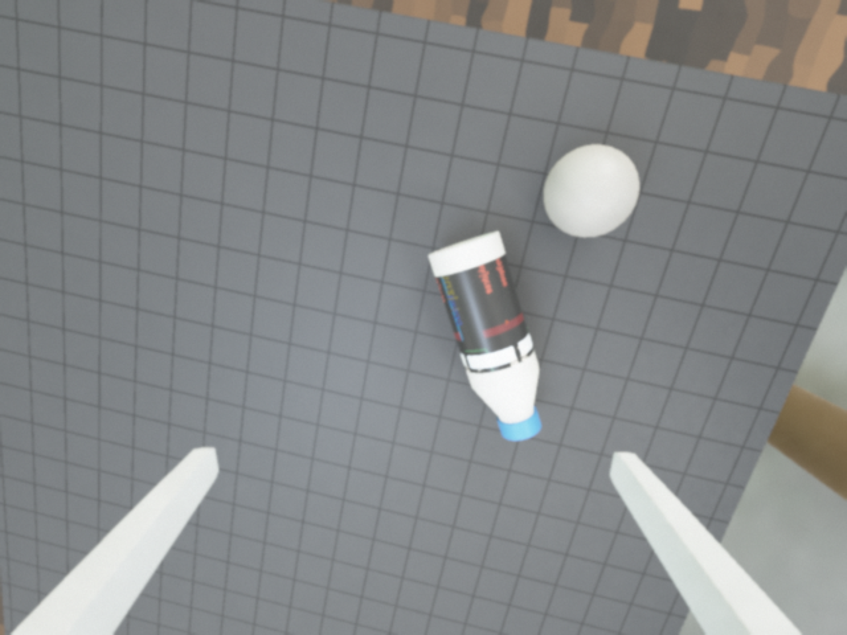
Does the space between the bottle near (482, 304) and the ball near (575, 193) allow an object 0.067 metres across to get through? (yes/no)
No.
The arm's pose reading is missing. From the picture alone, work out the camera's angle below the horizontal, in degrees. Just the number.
76
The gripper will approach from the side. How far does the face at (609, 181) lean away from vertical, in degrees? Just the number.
79
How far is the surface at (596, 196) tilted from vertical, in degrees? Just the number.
79
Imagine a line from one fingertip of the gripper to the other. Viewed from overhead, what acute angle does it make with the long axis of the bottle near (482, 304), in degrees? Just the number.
70
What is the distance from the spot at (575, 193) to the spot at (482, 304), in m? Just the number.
0.086
